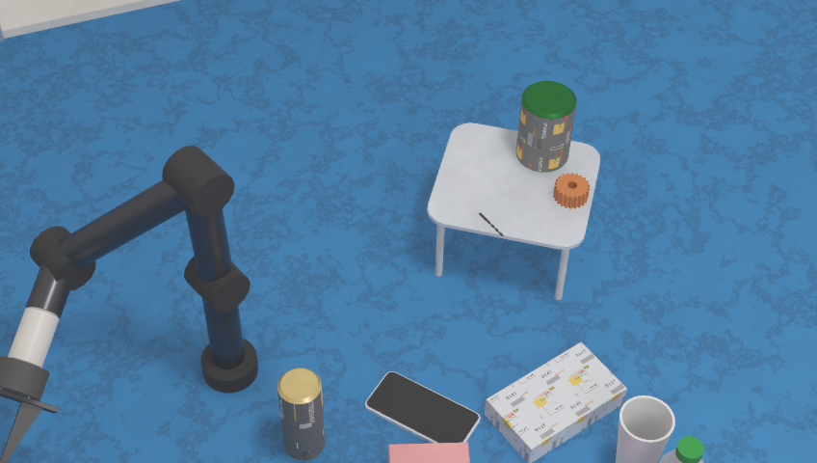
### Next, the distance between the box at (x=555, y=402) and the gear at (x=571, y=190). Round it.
0.3 metres.

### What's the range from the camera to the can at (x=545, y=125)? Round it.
1.7 metres.

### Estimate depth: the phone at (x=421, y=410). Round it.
1.7 metres.

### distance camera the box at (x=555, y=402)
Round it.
1.7 metres.

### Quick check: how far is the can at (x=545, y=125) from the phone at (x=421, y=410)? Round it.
0.4 metres.

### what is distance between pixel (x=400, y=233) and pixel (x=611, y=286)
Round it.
0.3 metres.

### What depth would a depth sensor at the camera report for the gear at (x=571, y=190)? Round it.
1.8 metres.

